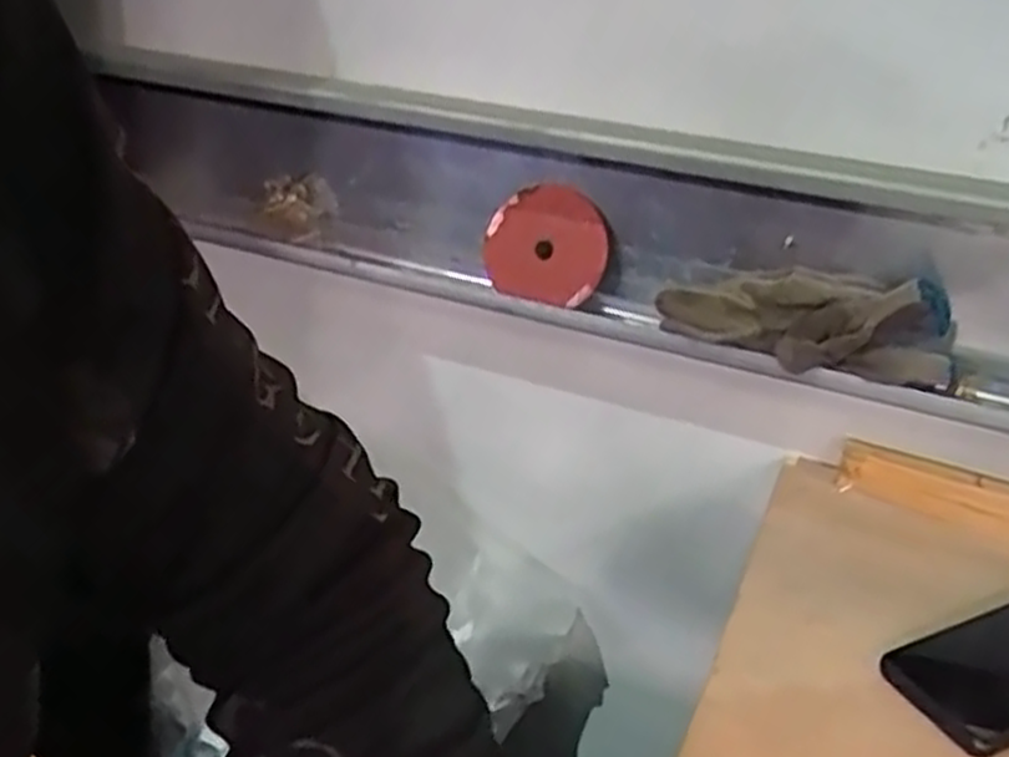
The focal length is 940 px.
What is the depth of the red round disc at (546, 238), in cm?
75.8
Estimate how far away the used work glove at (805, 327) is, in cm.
68.4
